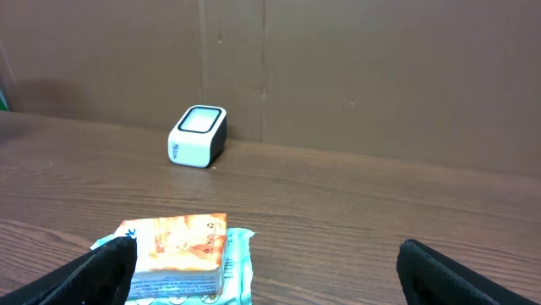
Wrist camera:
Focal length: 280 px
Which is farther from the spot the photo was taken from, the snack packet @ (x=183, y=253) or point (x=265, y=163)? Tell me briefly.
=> Point (x=265, y=163) is the more distant one.
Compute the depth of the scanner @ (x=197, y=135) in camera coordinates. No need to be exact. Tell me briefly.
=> I'd estimate 52 cm.
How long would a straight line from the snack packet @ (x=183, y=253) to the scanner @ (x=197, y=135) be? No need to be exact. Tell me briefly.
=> Around 38 cm, point to point.
